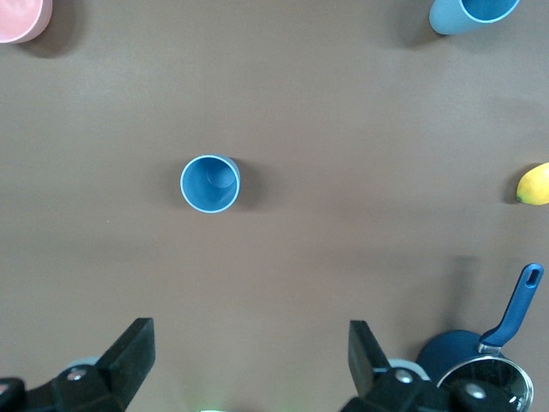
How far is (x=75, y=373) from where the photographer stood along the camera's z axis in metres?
0.105

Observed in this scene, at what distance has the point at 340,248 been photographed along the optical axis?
0.582 meters

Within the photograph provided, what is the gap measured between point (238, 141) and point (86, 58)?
25.9 centimetres

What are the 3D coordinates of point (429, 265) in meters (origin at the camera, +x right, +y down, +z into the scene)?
(0.273, 0.104, 0.592)

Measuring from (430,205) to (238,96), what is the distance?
366 millimetres

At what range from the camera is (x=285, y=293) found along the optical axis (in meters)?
0.602

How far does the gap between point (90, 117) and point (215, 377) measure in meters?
0.521

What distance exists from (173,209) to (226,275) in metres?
0.150

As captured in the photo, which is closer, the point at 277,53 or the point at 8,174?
the point at 277,53

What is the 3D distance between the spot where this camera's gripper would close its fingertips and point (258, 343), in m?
0.505

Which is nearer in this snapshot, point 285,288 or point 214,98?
point 214,98

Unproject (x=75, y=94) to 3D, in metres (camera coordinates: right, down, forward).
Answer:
(-0.314, -0.175, 0.512)

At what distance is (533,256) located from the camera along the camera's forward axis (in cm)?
59.0

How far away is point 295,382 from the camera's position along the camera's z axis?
2.136ft

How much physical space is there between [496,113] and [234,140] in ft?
1.385

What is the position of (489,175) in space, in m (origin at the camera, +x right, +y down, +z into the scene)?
(0.357, -0.053, 0.552)

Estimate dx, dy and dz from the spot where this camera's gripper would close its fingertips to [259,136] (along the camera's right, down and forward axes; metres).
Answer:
(-0.017, -0.172, 0.368)

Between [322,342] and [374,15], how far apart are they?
0.562 meters

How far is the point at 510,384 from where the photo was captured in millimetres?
568

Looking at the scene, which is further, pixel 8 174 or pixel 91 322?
pixel 91 322

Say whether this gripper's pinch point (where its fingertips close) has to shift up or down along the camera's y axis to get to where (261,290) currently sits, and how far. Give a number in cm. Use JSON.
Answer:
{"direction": "down", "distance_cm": 9.0}

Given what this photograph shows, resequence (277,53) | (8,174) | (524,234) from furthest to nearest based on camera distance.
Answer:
(524,234)
(8,174)
(277,53)

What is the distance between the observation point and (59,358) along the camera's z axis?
2.067 ft

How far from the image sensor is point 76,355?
629 millimetres

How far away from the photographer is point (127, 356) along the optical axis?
0.401 ft

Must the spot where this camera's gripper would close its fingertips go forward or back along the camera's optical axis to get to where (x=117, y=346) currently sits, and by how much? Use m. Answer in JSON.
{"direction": "back", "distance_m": 0.041}

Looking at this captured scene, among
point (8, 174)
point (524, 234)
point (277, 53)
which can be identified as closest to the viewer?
point (277, 53)
